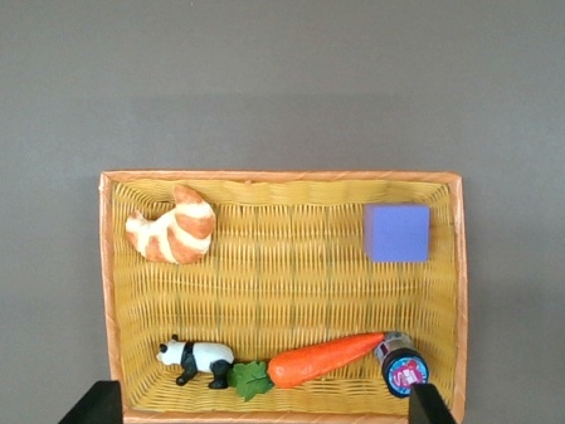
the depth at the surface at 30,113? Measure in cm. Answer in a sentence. The range from the camera to the surface at 30,113 is 60.2 centimetres.
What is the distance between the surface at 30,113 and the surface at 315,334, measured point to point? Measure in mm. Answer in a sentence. The Euclidean distance from the surface at 30,113 to the surface at 315,334 measures 439 millimetres.
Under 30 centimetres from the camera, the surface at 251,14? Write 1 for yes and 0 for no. 0
